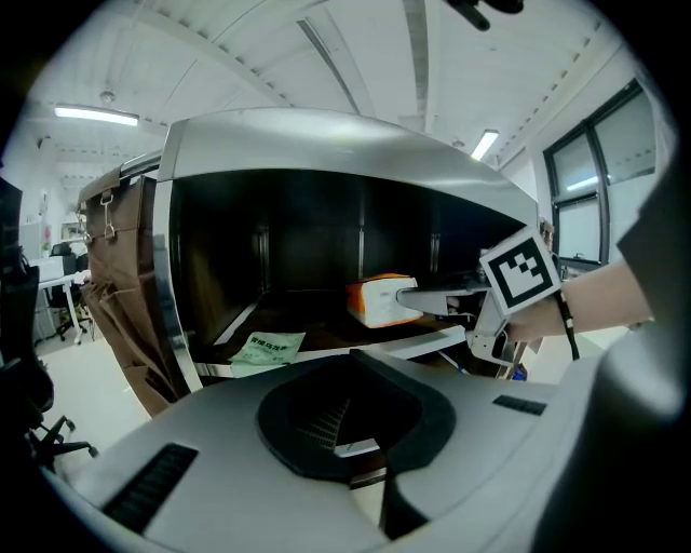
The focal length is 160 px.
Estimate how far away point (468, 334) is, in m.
0.170
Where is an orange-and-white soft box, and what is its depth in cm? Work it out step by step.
Pixel: (379, 300)
Edge pixels: (377, 276), (388, 326)
Apparent span = √((388 − 377)² + (326 − 276)²) = 51 px
Actual span ≈ 7.3 cm
Distance from the camera = focal length × actual span ÷ apparent span = 160 × 7.3 ÷ 51 = 22.9 cm
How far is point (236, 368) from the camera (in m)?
0.177
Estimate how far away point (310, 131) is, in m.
0.132
